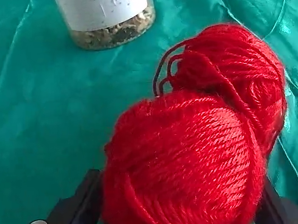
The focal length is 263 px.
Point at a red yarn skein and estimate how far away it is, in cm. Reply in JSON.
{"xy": [193, 165], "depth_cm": 7.7}
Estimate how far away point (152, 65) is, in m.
0.185
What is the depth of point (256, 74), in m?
0.098
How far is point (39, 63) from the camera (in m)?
0.210
